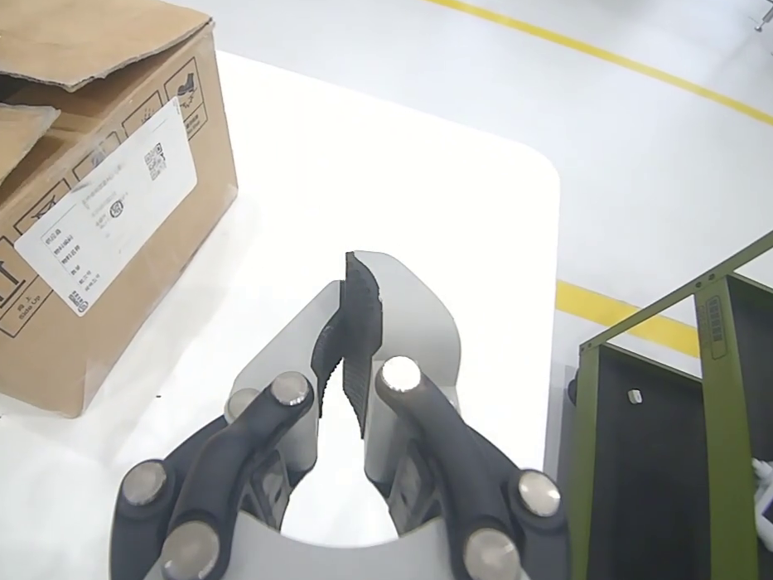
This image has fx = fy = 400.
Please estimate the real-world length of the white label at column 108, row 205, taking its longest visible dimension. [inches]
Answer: Along its longest axis, the white label at column 108, row 205 measures 4.9 in.
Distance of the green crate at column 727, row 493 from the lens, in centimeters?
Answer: The range from the camera to the green crate at column 727, row 493 is 46.5 cm.
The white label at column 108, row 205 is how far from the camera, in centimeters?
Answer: The depth of the white label at column 108, row 205 is 22.8 cm.
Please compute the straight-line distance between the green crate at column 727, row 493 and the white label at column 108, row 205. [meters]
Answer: The straight-line distance between the green crate at column 727, row 493 and the white label at column 108, row 205 is 0.733 m.
